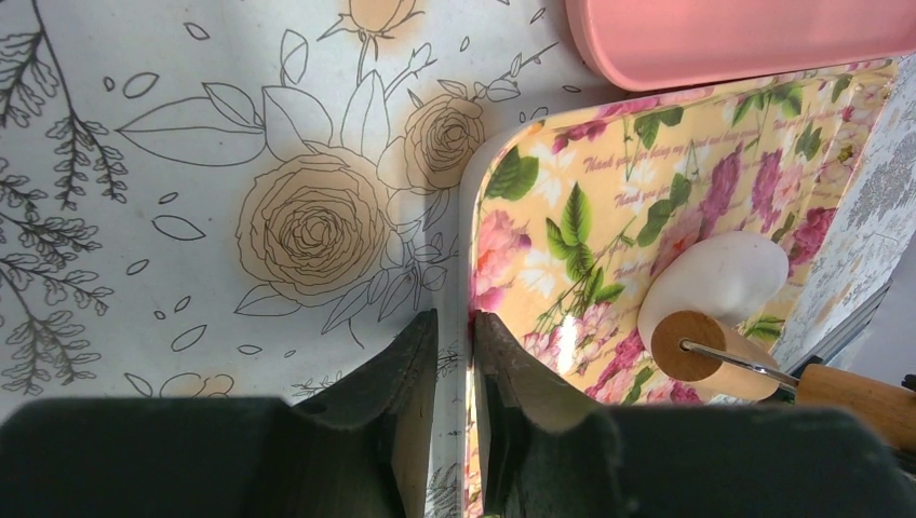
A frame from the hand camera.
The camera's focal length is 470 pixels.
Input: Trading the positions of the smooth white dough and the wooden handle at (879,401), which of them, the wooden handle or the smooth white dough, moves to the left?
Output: The wooden handle
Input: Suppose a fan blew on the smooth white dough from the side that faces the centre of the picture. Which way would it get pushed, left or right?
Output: Right
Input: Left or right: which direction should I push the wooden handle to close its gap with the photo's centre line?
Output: Left
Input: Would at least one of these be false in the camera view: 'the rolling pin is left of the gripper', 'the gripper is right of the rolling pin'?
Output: Yes
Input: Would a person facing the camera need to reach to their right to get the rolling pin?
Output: No
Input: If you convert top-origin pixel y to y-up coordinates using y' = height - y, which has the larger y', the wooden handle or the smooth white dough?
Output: The smooth white dough
